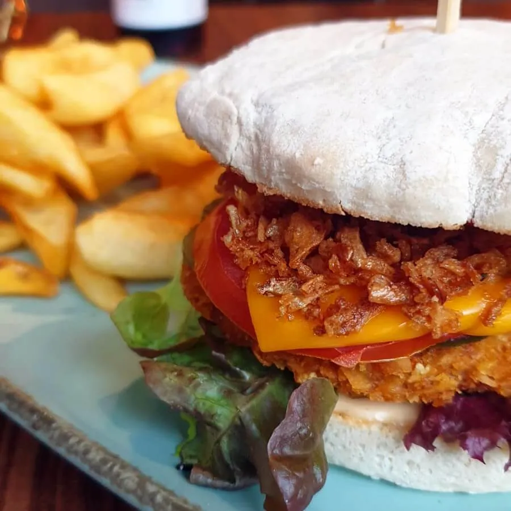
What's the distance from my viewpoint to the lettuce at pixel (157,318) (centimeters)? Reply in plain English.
The camera sees the lettuce at pixel (157,318) at a depth of 27.2 centimeters.

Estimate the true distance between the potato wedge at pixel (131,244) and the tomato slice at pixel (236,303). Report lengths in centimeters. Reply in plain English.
The 3D distance between the potato wedge at pixel (131,244) and the tomato slice at pixel (236,303) comes to 7.7 centimeters.

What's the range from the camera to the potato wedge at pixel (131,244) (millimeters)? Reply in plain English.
The potato wedge at pixel (131,244) is at a depth of 299 millimeters.

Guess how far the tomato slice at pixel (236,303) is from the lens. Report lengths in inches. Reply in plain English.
Measured from the camera, the tomato slice at pixel (236,303) is 9.1 inches away.

